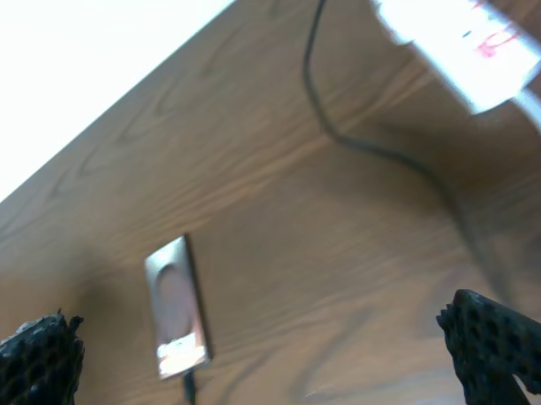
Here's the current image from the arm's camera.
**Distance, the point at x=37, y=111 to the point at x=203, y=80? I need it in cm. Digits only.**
33.1

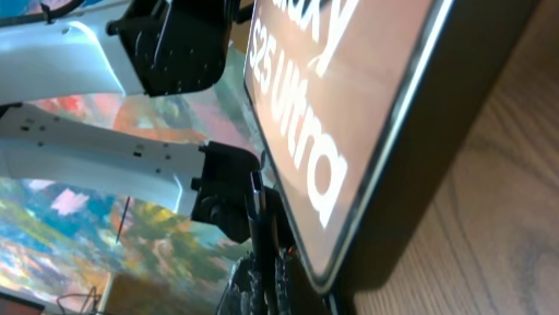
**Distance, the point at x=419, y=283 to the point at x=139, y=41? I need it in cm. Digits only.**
28.8

